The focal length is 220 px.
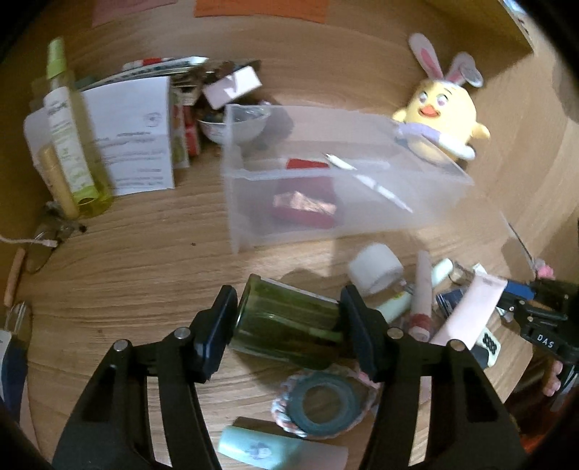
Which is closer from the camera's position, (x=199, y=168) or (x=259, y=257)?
(x=259, y=257)

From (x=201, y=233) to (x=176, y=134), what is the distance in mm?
140

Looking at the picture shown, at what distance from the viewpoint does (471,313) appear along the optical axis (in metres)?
0.113

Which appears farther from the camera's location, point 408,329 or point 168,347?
point 408,329

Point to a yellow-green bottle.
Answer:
(72, 145)

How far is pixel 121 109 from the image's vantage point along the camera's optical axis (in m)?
0.148

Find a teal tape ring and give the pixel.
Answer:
(322, 401)

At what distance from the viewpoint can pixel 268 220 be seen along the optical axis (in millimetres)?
162

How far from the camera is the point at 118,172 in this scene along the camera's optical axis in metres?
0.201

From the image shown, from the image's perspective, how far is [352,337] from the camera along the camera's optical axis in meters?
0.090

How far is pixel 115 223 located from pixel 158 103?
0.134 metres

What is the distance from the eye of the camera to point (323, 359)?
0.315 feet

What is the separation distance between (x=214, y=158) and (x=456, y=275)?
0.326 m

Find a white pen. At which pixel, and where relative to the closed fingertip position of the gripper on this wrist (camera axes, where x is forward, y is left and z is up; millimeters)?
(366, 177), offset (18, -55, 76)

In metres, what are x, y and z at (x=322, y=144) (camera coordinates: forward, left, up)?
(0.290, -0.047, 0.127)

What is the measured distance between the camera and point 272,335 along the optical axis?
9.3 centimetres

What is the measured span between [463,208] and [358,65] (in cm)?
30.9

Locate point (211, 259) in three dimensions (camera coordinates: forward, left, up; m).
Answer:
(0.175, 0.064, -0.020)

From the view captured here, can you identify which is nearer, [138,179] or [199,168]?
[138,179]

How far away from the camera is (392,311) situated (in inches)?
5.62

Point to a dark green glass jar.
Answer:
[286, 325]

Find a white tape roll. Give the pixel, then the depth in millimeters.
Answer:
[376,268], 144 millimeters

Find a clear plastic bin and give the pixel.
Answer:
(326, 181)
